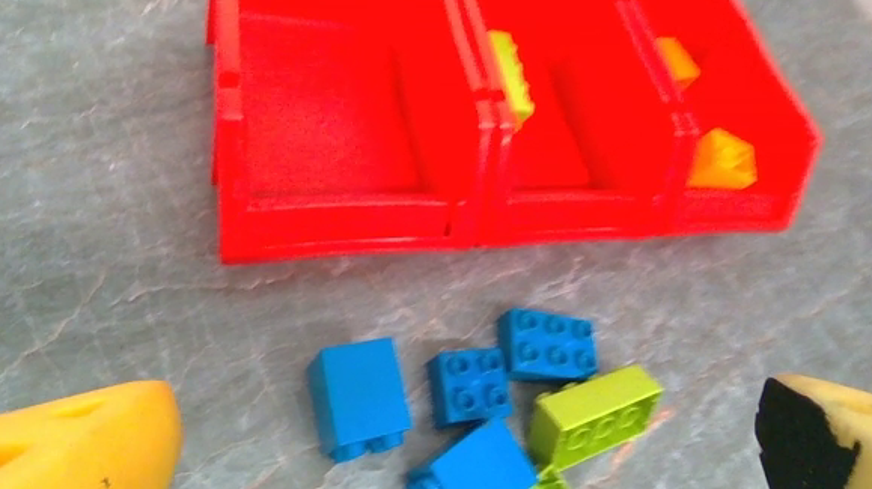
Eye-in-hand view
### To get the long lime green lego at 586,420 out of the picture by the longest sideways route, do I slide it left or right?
left

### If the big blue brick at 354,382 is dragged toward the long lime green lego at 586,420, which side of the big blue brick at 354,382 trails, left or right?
left

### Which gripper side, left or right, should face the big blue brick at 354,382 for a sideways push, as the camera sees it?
left

